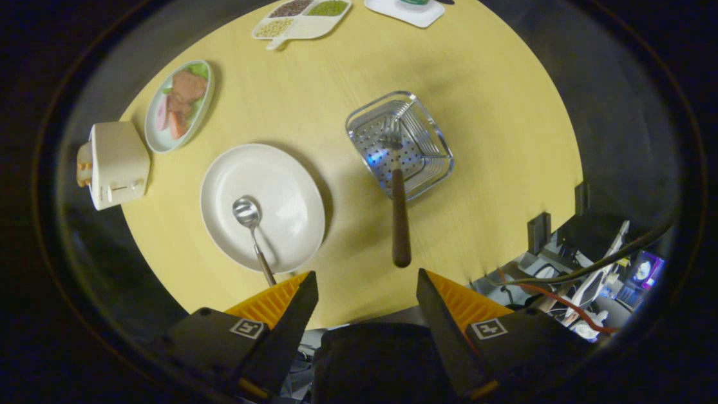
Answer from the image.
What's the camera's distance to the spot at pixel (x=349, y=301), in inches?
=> 12.9 in
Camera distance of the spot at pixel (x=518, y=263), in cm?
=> 113.3 cm
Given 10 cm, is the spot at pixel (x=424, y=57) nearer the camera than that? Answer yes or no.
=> no
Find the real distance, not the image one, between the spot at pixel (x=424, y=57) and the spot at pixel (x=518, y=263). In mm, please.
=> 1566 mm
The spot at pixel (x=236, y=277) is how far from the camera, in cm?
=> 32.9 cm
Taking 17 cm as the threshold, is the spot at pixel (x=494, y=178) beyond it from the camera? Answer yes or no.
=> yes
